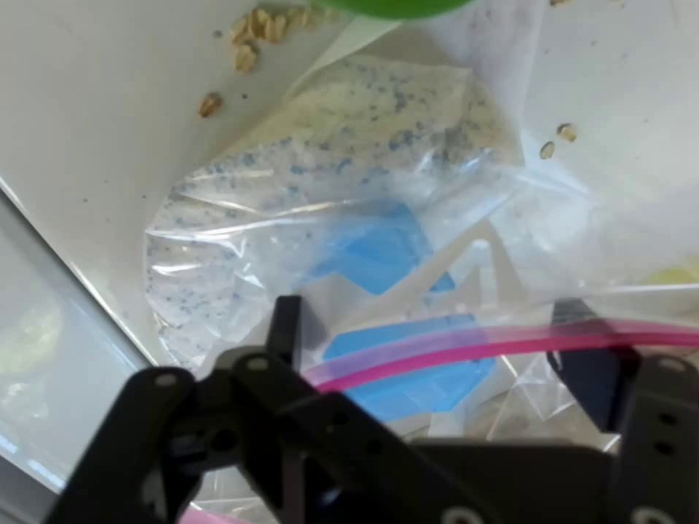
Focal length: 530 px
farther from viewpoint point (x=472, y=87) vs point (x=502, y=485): point (x=472, y=87)
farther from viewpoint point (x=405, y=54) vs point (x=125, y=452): point (x=405, y=54)
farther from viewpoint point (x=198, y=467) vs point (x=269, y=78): point (x=269, y=78)
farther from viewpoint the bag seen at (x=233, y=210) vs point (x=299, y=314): the bag seen at (x=233, y=210)
